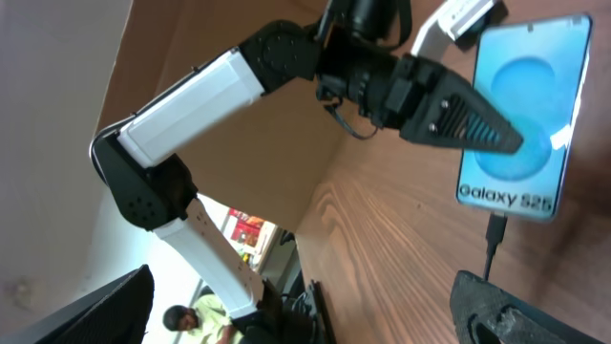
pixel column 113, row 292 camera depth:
3 in
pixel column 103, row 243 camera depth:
99 in
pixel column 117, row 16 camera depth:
83 in
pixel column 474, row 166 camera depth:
10 in
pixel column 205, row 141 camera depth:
40 in
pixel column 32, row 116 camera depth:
86 in
